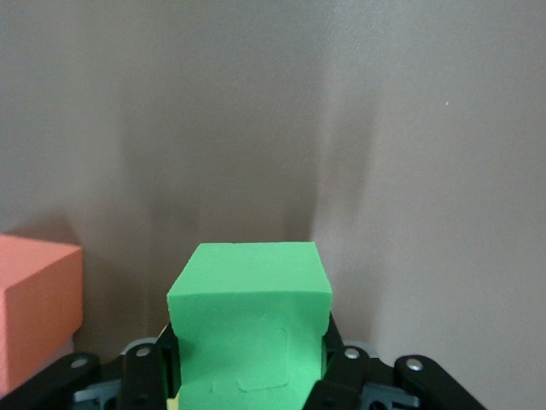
In this photo, of the green block seen at 249,328 and the surface at 299,225, the one closer to the camera is the green block seen at 249,328.
The camera depth at the surface at 159,227 is 21.0cm.
The surface at 465,393 is at a depth of 9.3cm.
The Euclidean distance from the surface at 79,171 to the green block seen at 249,328 measures 15.6cm.
The range from the camera to the surface at 109,173 is 20.5cm.
Looking through the camera, the surface at 79,171 is about 20.5cm away.
In this image, the depth of the surface at 204,62 is roughly 18.8cm.
Measured in 3D, the distance from the surface at 109,173 to the surface at 299,225 is 12.2cm.
